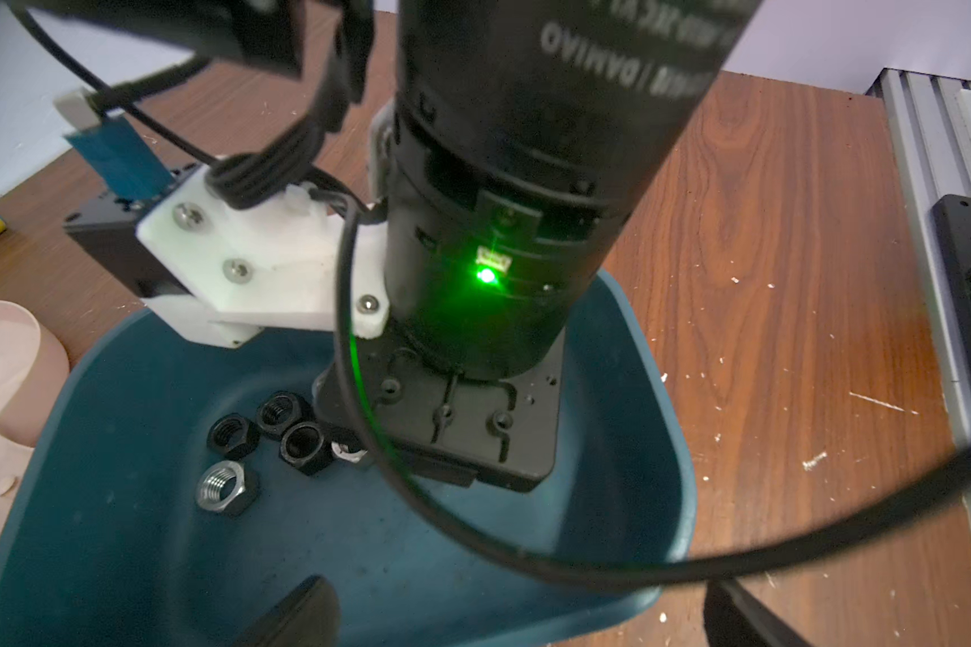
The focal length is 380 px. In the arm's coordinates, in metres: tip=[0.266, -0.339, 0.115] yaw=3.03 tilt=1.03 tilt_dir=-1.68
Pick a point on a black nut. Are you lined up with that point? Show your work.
Black nut: at (232, 435)
Spot straight below the gripper: (518, 604)
Error right in the image ≈ -0.158 m
Error up in the image ≈ 0.077 m
Image right, in the arm's axes = (cos(yaw), sin(yaw)) = (cos(3.03), sin(3.03)) = (-0.994, 0.111)
Image up, in the arm's axes = (-sin(yaw), cos(yaw)) = (-0.111, -0.994)
Move = error right × image right + error up × image up = -0.158 × (-0.994, 0.111) + 0.077 × (-0.111, -0.994) = (0.149, -0.094) m
Target = tip + move = (0.266, -0.339) + (0.149, -0.094) = (0.415, -0.433) m
Length of the move = √(0.149² + (-0.094)²) = 0.176 m
Lined up (within 0.02 m)? 0.176 ≥ 0.02, so no
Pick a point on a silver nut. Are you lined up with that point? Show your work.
Silver nut: at (221, 498)
Spot straight below the gripper: (518, 604)
Error right in the image ≈ -0.153 m
Error up in the image ≈ 0.045 m
Image right, in the arm's axes = (cos(yaw), sin(yaw)) = (cos(3.03), sin(3.03)) = (-0.994, 0.111)
Image up, in the arm's axes = (-sin(yaw), cos(yaw)) = (-0.111, -0.994)
Move = error right × image right + error up × image up = -0.153 × (-0.994, 0.111) + 0.045 × (-0.111, -0.994) = (0.147, -0.062) m
Target = tip + move = (0.266, -0.339) + (0.147, -0.062) = (0.413, -0.401) m
Length of the move = √(0.147² + (-0.062)²) = 0.160 m
Lined up (within 0.02 m)? 0.160 ≥ 0.02, so no
